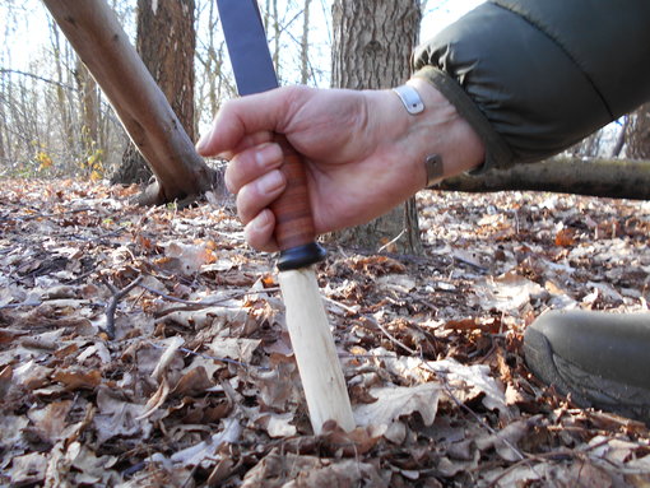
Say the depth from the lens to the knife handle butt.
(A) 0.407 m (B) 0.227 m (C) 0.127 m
A
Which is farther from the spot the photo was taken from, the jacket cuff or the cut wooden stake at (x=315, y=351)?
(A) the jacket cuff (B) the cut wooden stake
A
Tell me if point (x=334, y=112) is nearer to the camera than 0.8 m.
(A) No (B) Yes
B
